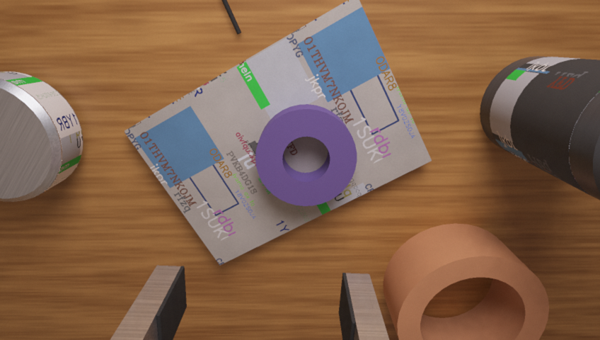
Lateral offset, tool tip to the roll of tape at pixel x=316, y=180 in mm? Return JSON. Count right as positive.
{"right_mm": 27}
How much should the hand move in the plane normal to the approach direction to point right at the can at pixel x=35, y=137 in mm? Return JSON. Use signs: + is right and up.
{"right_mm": -153, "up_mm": 41}
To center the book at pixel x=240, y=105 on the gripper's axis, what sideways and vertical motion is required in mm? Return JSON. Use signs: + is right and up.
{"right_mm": -25, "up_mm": 57}
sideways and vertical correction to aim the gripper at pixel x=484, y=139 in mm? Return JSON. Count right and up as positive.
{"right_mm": 153, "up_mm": 30}
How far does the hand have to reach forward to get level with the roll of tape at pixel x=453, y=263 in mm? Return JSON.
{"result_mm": 88}
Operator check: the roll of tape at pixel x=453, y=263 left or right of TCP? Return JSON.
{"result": "right"}
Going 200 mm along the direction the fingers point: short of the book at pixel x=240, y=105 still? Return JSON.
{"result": false}
